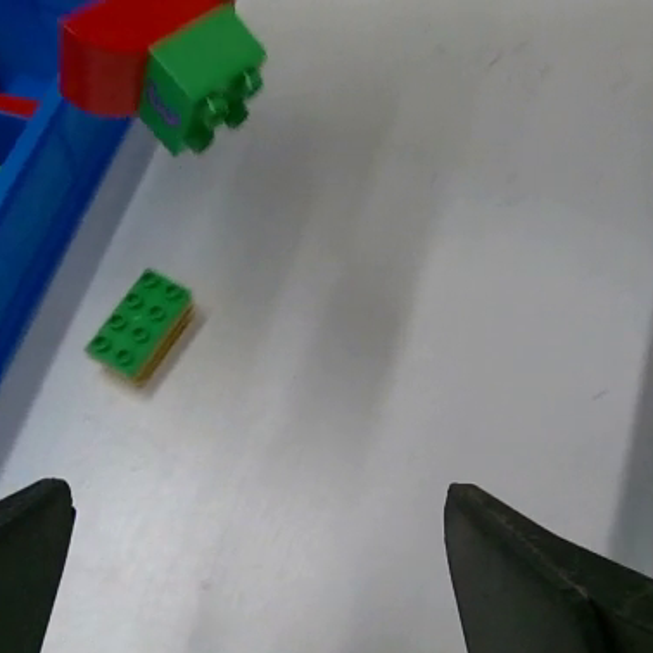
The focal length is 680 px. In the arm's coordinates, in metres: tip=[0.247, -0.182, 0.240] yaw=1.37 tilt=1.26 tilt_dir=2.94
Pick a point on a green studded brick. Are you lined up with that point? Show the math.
Green studded brick: pixel (197, 78)
Going straight down, the gripper lands at: (262, 611)
Gap right in the picture ≈ -0.020 m
Gap up in the picture ≈ 0.127 m
Picture right, in the arm's axes = (cos(yaw), sin(yaw)) = (cos(1.37), sin(1.37)) = (0.199, 0.980)
Picture up, in the arm's axes = (-sin(yaw), cos(yaw)) = (-0.980, 0.199)
Move = gap right · picture right + gap up · picture up = -0.020 · (0.199, 0.980) + 0.127 · (-0.980, 0.199) = (-0.128, 0.006) m
Target = tip + move = (0.247, -0.182) + (-0.128, 0.006) = (0.119, -0.176) m
Length of the move = √((-0.128)² + 0.006²) = 0.128 m
Lined up (within 0.02 m)? 0.128 ≥ 0.02, so no
